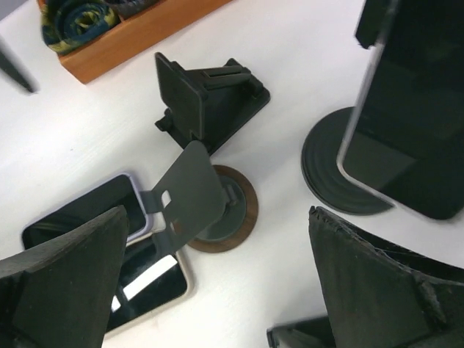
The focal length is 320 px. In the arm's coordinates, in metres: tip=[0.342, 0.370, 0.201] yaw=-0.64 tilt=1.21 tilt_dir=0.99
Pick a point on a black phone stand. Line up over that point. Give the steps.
Black phone stand: pixel (234, 98)
Going straight down, the gripper lands at: (249, 249)
Error right in the image ≈ -0.011 m
Error up in the image ≈ 0.165 m
Image right, in the arm's axes = (cos(yaw), sin(yaw)) = (cos(-0.64), sin(-0.64)) = (0.802, -0.597)
Image up, in the arm's axes = (-sin(yaw), cos(yaw)) = (0.597, 0.802)
Move = error right · image right + error up · image up = -0.011 · (0.802, -0.597) + 0.165 · (0.597, 0.802) = (0.090, 0.139) m
Goal = tip + move = (0.342, 0.370) + (0.090, 0.139) = (0.432, 0.509) m
Length of the move = √(0.090² + 0.139²) = 0.166 m
Lined up before moving (within 0.02 m)? 0.166 ≥ 0.02, so no
